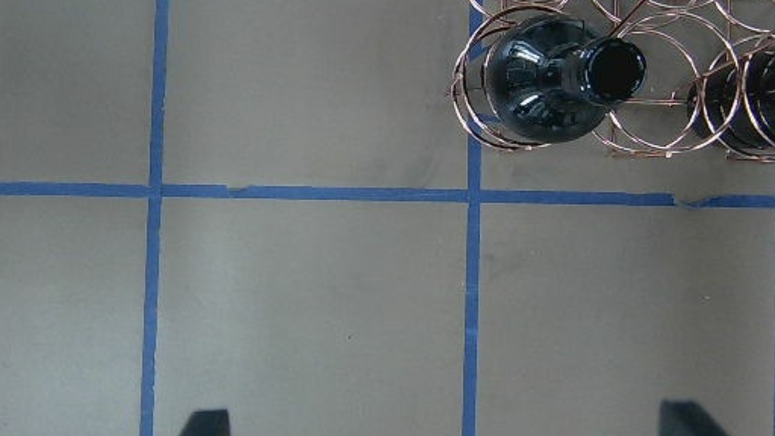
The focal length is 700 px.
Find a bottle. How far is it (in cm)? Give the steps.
Location: (551, 77)
Opposite edges: (514, 27), (594, 126)
Apparent size = sqrt((594 - 514)^2 + (126 - 27)^2) = 127 px
Actual size: about 6.9 cm
Distance = focal length * actual size / apparent size = 700 * 6.9 / 127 = 38.0 cm
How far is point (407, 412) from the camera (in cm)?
53.7
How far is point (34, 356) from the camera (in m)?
0.538
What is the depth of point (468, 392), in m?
0.537
